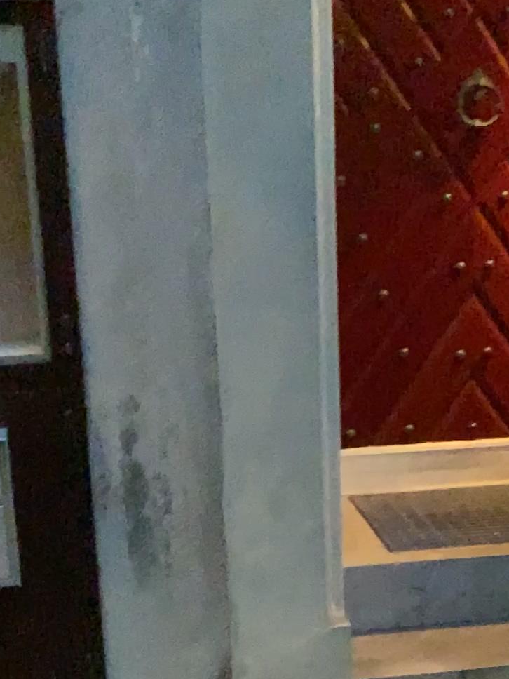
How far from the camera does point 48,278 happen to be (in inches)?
88.0

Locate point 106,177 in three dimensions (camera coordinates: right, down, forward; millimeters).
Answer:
(-290, -314, 2230)

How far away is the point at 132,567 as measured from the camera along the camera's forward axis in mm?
2342

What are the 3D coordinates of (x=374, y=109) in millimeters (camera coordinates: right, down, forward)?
(342, -648, 3234)

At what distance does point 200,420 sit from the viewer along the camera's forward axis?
7.60ft

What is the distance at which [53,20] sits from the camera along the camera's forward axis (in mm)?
2158

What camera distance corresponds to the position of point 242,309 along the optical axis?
7.54ft

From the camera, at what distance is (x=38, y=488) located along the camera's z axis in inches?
89.4

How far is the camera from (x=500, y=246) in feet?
10.9

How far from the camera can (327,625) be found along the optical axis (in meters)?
2.43

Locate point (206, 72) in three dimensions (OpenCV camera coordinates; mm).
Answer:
(-93, -515, 2226)

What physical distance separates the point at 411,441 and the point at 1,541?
5.05 ft

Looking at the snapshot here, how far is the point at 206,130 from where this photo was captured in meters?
2.24
